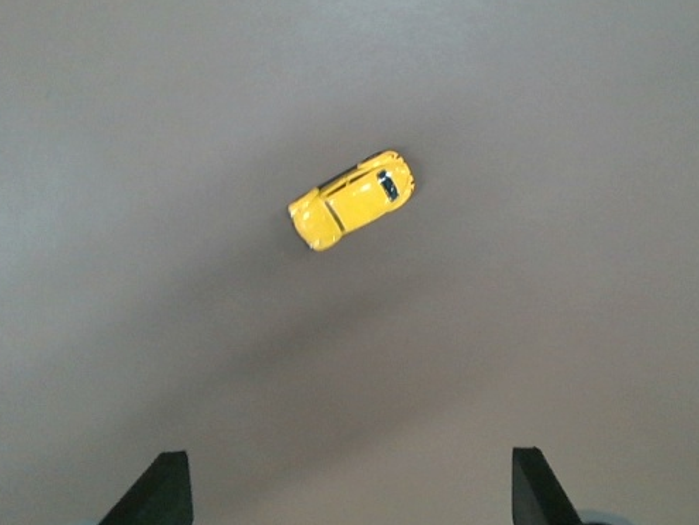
Looking at this photo, is the spot at pixel [110, 517] or the spot at pixel [694, 409] farther from where the picture was taken?
The spot at pixel [694, 409], it's more distant.
Any idea how far the spot at pixel [694, 409] is from the spot at pixel [393, 326]? I need it in centimetres. Round it.
They're about 33cm apart.
100cm: is the spot at pixel [393, 326] farther than that from the camera?
No
Is the spot at pixel [463, 155] nearer to the point the photo was taken from than the spot at pixel [429, 459]?
Yes
Can you tell if the spot at pixel [451, 326] is more than 39cm away from the camera?
Yes
The spot at pixel [509, 57] — depth? I need it in centimetres. Round it.
That's 43cm.
How far apart, point to point, are the spot at pixel [429, 459] and the spot at pixel [463, 155]? I need it in centimetres. Round it.
I'd say 31cm.
